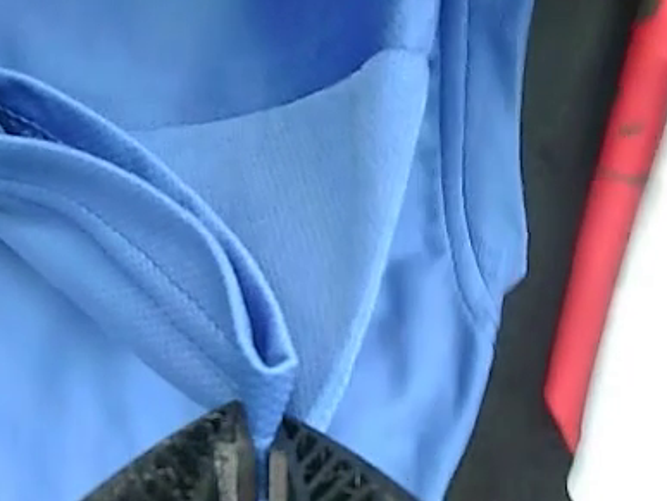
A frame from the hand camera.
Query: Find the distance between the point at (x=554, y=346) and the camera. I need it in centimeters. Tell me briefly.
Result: About 24.3 cm.
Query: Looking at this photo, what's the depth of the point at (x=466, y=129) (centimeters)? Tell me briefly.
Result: About 22.1 cm.
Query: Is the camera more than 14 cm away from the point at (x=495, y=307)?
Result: Yes.
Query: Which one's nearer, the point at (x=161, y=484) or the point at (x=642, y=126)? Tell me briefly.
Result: The point at (x=161, y=484), it seems.
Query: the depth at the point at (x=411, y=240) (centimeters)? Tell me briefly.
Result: Close to 22.3 cm.
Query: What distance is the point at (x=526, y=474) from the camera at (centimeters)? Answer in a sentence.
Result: That's 24.8 cm.
